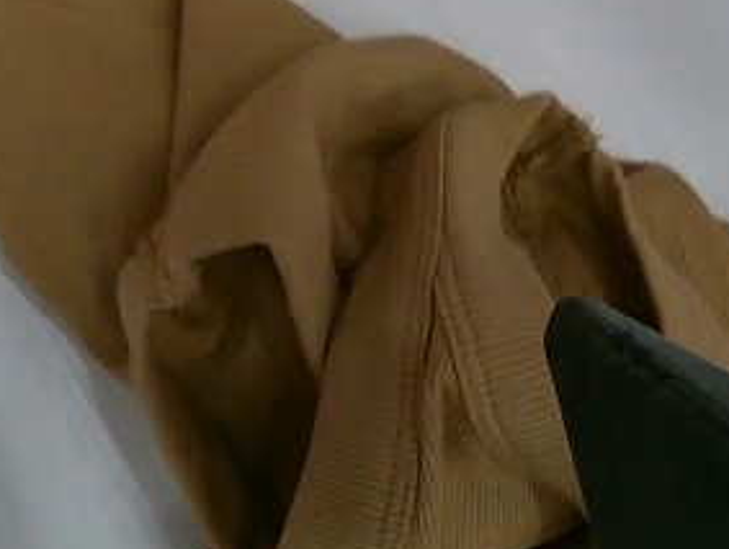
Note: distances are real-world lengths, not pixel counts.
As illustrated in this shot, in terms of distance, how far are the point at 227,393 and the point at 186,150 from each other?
57 millimetres

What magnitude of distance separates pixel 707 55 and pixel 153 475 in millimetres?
209

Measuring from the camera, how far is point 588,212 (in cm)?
24.5

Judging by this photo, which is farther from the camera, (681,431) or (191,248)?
(191,248)

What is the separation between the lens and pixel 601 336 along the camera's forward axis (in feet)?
0.45

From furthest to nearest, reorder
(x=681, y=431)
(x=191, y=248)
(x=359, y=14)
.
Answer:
(x=359, y=14) → (x=191, y=248) → (x=681, y=431)

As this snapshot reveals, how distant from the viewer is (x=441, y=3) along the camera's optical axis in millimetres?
293

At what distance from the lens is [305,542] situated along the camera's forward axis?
20.5 cm

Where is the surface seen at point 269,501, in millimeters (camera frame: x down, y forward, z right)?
(49, 223, -21)

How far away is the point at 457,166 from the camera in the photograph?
8.75 inches

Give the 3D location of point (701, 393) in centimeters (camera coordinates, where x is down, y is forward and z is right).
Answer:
(1.2, 11.0, 3.5)

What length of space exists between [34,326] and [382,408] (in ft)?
0.31

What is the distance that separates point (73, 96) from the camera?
0.23 metres

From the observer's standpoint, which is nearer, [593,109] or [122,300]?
[122,300]

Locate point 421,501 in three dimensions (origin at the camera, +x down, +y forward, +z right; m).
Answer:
(0.044, 0.202, 0.011)

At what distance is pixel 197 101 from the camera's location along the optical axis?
235mm

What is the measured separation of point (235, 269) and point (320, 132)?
35 mm

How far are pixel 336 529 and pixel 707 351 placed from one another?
0.09m

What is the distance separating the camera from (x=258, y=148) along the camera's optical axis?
0.680 feet

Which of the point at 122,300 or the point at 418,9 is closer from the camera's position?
the point at 122,300

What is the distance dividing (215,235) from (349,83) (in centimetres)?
5.4

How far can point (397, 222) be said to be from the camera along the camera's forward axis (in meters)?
0.22

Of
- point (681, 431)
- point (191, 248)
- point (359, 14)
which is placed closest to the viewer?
point (681, 431)
